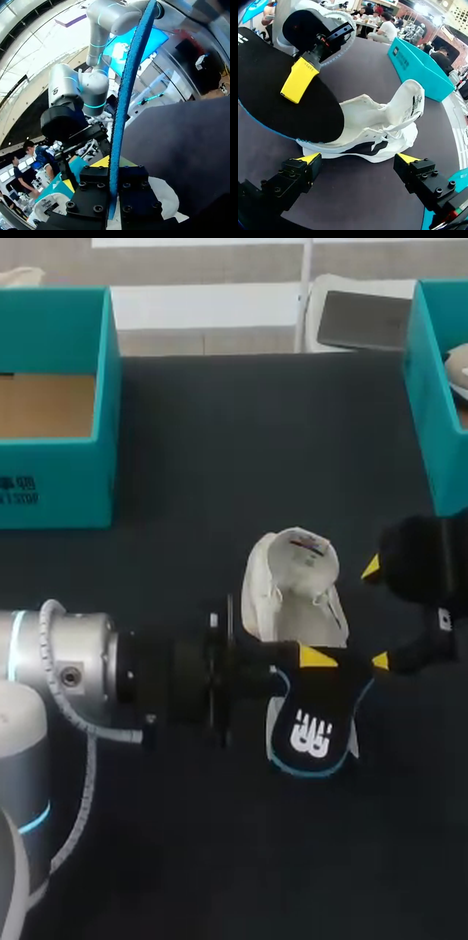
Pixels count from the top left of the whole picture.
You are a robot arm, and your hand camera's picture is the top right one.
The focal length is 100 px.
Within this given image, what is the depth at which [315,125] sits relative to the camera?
0.101 metres

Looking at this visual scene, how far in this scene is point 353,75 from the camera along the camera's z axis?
0.356 meters

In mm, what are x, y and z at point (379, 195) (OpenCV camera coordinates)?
(57, 185, 175)

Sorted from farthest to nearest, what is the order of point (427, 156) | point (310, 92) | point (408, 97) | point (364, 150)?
point (427, 156) > point (364, 150) > point (408, 97) > point (310, 92)

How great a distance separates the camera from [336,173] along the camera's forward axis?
190mm

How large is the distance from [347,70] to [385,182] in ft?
1.270

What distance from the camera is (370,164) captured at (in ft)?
0.697

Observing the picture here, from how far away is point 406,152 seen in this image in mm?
243

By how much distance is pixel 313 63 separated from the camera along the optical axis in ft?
0.293

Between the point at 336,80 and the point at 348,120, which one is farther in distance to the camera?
the point at 336,80

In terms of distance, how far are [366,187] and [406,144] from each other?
0.131 m

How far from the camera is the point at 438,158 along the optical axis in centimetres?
24.9

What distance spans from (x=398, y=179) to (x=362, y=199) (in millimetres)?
105

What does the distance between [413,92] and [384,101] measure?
0.206 m

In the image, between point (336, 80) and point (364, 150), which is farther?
point (336, 80)

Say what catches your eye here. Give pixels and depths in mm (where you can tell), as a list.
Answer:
- shoe (377, 125): 183 mm
- insole (265, 91)

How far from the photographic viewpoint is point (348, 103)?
0.548ft

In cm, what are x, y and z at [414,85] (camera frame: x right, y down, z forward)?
(8.1, -4.1, 11.3)
